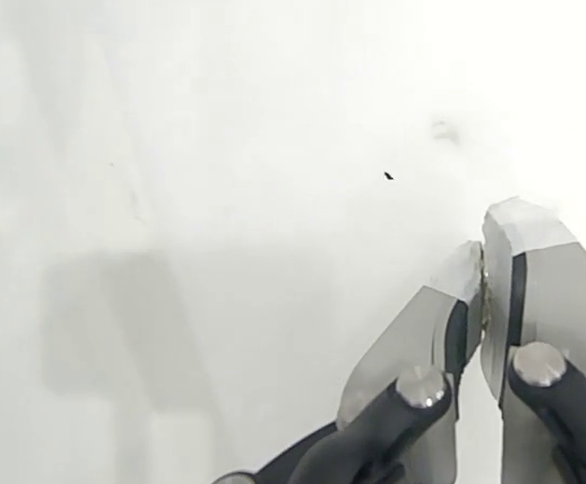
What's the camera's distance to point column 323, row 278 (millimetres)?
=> I'd estimate 150 millimetres.
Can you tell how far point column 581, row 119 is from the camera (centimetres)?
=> Maybe 14.9 centimetres.
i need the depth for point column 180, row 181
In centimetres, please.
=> That's 15.1 centimetres.
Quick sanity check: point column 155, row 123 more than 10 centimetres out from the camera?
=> Yes.
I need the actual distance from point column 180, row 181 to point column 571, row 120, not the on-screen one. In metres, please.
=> Approximately 0.119 metres.
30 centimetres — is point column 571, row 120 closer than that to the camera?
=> Yes.
